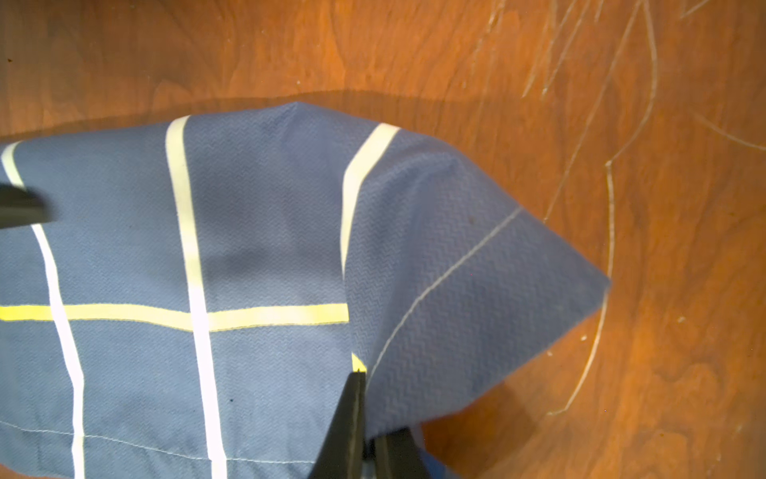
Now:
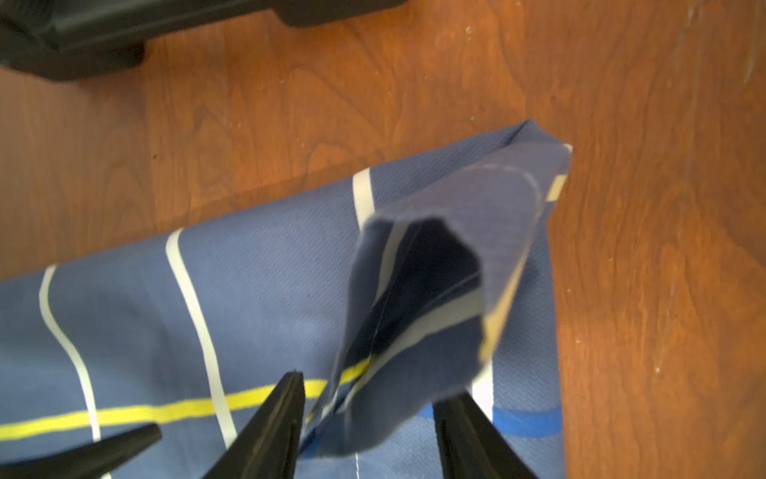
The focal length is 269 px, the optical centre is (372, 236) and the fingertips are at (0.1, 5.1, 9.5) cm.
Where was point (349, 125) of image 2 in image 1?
[191, 66]
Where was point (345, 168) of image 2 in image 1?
[185, 109]
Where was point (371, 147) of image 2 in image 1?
[209, 92]
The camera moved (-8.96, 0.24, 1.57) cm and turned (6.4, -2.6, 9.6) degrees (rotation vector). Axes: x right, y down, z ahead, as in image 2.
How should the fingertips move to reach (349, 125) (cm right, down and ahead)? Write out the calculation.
Match in image 1: (191, 66)
Lens distortion: small
With the camera's turn undone = (191, 66) rotated by (-6.4, 2.6, -9.6) degrees = (196, 138)
Shift in x = 196 - 349 = -153 px
Pixels from centre = 196 - 372 = -176 px
Depth = (focal length * move right - pixels from centre * move ahead) / shift = (269 * (-8.96) - (-176) * 1.57) / (-153) = (-2410.24 - (-276.32)) / (-153) = -2133.92 / (-153) = 13.9 cm
Right of the camera ~ -1.2 cm
Down from the camera ~ -5.3 cm
Offset = (right, down, depth) - fingertips = (-1.2, -5.3, 13.9) - (0.1, 5.1, 9.5) = (-1.3, -10.4, 4.4) cm
Between the fingers? no
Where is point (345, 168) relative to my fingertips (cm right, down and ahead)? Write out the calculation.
Match in image 1: (185, 109)
Lens distortion: small
With the camera's turn undone = (185, 109) rotated by (-6.4, 2.6, -9.6) degrees = (194, 176)
Shift in x = 194 - 345 = -151 px
Pixels from centre = 194 - 372 = -178 px
Depth = (focal length * move right - pixels from centre * move ahead) / shift = (269 * (-8.96) - (-178) * 1.57) / (-151) = (-2410.24 - (-279.46)) / (-151) = -2130.78 / (-151) = 14.1 cm
Right of the camera ~ -1.4 cm
Down from the camera ~ -3.3 cm
Offset = (right, down, depth) - fingertips = (-1.4, -3.3, 14.1) - (0.1, 5.1, 9.5) = (-1.5, -8.4, 4.6) cm
Between the fingers? no
